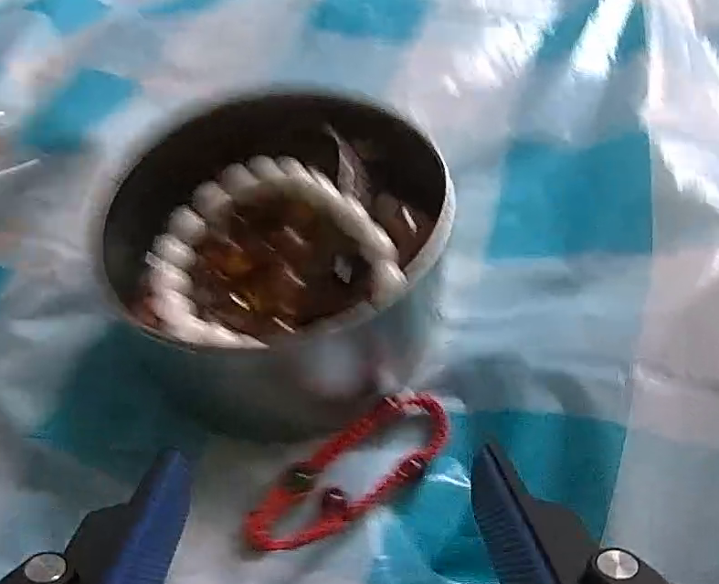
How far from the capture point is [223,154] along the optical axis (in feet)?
0.579

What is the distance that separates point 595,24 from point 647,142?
0.097m

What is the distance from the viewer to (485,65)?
9.10 inches

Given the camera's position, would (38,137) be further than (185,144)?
Yes

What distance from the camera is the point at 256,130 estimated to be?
0.175 meters

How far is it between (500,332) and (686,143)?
0.326 ft

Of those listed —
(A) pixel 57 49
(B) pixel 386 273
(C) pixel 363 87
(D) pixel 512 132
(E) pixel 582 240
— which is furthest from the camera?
(A) pixel 57 49

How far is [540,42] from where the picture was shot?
0.235 metres

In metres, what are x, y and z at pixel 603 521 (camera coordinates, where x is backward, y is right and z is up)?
(-0.115, 0.058, -0.053)

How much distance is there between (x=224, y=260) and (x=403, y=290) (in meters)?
0.056

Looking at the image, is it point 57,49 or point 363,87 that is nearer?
point 363,87

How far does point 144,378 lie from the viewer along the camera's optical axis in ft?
0.535

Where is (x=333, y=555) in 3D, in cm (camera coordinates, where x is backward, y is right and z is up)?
(-12.5, -0.6, -6.3)

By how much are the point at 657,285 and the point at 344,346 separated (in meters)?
0.088

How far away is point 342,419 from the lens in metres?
0.148

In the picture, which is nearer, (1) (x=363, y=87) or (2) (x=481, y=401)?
(2) (x=481, y=401)

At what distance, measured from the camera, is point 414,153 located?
0.155 meters

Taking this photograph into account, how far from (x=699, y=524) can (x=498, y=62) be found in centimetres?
20.0

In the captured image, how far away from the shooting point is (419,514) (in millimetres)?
131

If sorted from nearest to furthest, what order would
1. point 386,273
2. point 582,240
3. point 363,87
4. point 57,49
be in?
point 386,273 → point 582,240 → point 363,87 → point 57,49

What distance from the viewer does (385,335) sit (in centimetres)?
13.1

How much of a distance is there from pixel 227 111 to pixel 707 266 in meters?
0.153

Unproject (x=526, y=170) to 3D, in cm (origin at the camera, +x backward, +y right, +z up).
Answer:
(-19.3, 6.0, 4.4)
